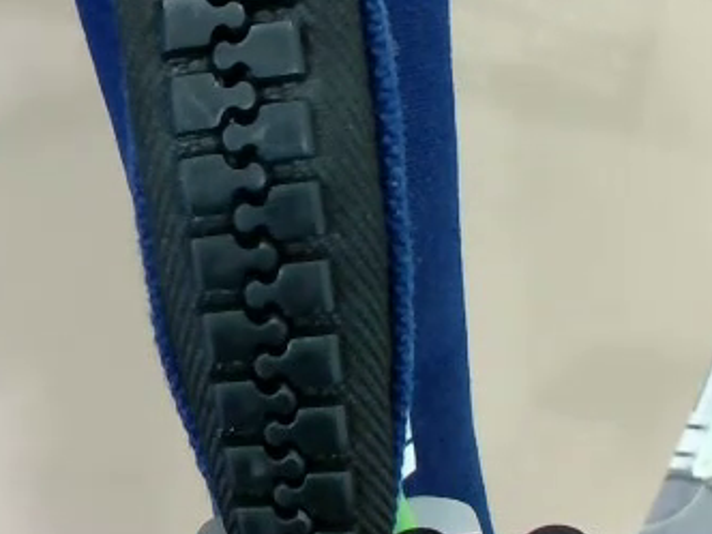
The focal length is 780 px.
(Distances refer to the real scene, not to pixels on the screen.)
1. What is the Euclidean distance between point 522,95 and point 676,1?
A string stretched from point 522,95 to point 676,1 would measure 11.3 centimetres.
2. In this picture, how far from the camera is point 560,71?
The image puts point 560,71 at a depth of 39.6 centimetres.
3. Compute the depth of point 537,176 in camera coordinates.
From the viewpoint of this photo, point 537,176 is 41.2 centimetres away.
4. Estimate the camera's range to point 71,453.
From where the picture was taken, point 71,453 is about 39.9 centimetres away.
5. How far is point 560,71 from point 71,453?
In the real scene, point 560,71 and point 71,453 are separated by 33.5 centimetres, point to point.
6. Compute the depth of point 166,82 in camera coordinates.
Relative to the camera, point 166,82 sits at a depth of 7.2 centimetres.
